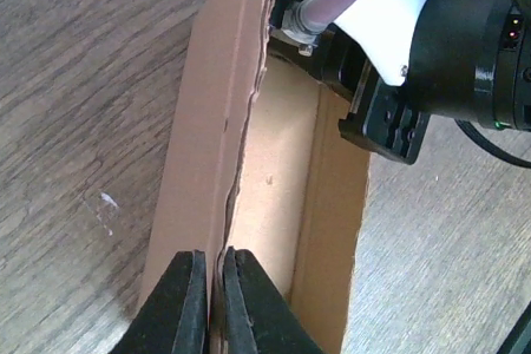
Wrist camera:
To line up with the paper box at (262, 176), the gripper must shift right.
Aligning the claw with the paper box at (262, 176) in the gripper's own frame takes 2.9 centimeters right and 7.8 centimeters down.
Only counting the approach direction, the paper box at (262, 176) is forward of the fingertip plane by 15.8 centimeters.
